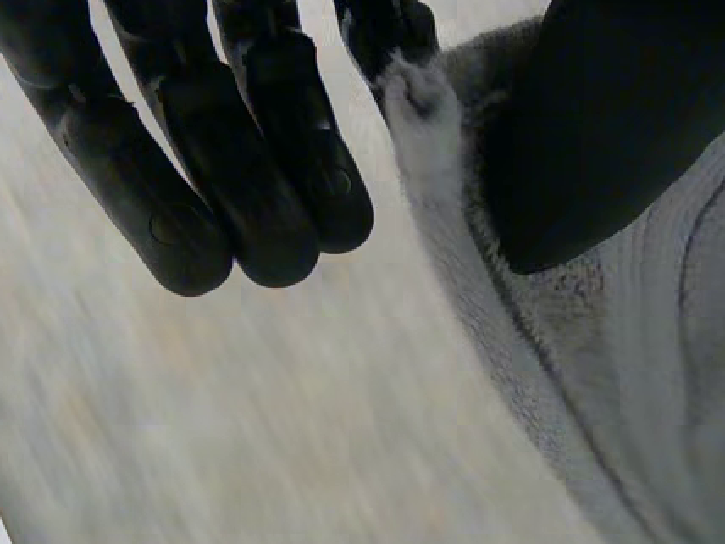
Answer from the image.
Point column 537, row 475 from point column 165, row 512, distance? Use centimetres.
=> ~27.8 centimetres
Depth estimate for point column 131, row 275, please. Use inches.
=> Around 20.2 inches.
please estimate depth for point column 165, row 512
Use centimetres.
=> 48.9 centimetres from the camera.
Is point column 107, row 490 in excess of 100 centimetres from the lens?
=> no
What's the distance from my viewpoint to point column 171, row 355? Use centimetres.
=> Close to 50.4 centimetres.
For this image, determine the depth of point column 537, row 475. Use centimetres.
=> Looks like 48.5 centimetres.
